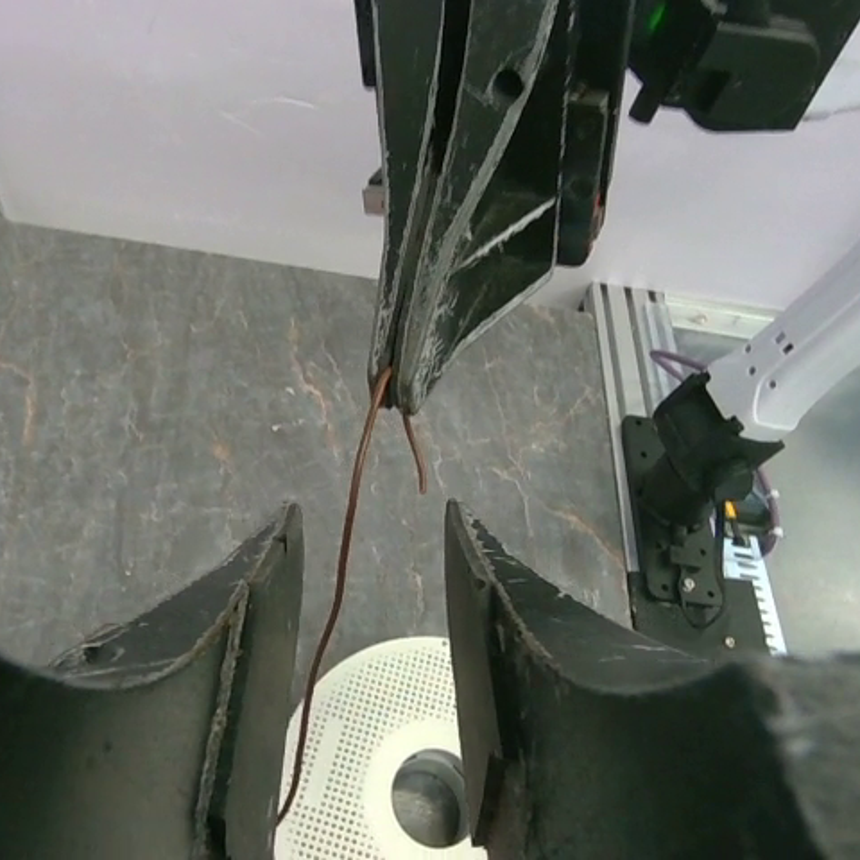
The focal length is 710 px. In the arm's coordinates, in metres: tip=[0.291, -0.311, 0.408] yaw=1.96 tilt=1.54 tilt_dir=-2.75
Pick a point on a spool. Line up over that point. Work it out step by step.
Spool: pixel (380, 753)
Spot straight below the gripper: (339, 819)
Error right in the picture ≈ 0.024 m
Error up in the picture ≈ 0.038 m
Picture right, in the arm's axes = (cos(yaw), sin(yaw)) = (cos(1.96), sin(1.96)) = (-0.379, 0.925)
Picture up, in the arm's axes = (-sin(yaw), cos(yaw)) = (-0.925, -0.379)
Move = error right * picture right + error up * picture up = 0.024 * (-0.379, 0.925) + 0.038 * (-0.925, -0.379) = (-0.044, 0.008) m
Goal = tip + move = (0.291, -0.311) + (-0.044, 0.008) = (0.247, -0.303) m
Length of the move = sqrt((-0.044)^2 + 0.008^2) = 0.045 m
Lined up before the move (within 0.02 m)? 0.045 >= 0.02, so no
